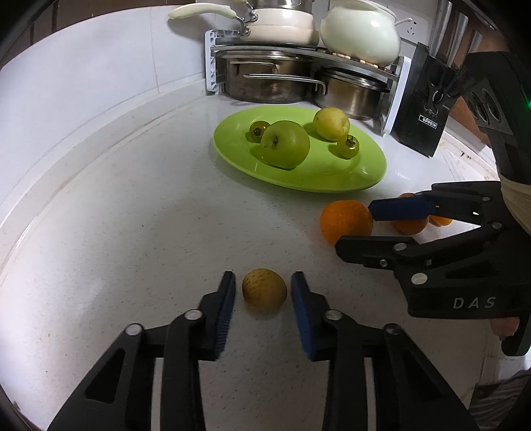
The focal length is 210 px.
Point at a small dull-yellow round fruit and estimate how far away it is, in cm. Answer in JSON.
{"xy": [265, 289], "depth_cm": 11.0}
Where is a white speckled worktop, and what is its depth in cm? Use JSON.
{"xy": [133, 232], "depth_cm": 15.4}
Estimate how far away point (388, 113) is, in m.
0.270
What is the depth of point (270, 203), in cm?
18.2
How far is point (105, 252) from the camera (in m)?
0.139
